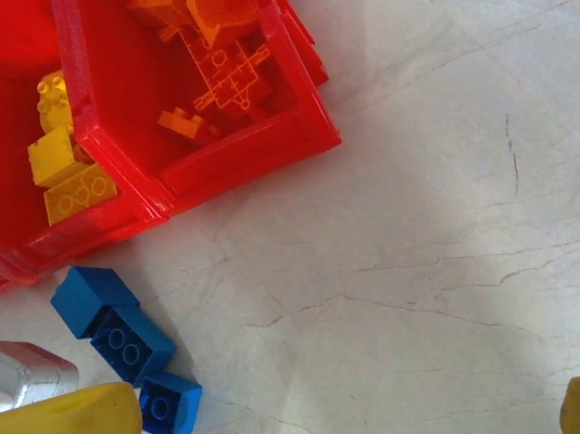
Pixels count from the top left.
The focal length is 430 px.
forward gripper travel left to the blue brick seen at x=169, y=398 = 12.4 centimetres
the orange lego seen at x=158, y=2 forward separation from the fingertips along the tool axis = 23.2 centimetres
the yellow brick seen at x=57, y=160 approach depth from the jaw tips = 21.3 centimetres
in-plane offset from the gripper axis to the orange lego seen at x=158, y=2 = 11.7 centimetres left, 9.1 centimetres up
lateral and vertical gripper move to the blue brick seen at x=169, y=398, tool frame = 10.9 centimetres left, 12.9 centimetres down
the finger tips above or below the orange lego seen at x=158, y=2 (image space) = below
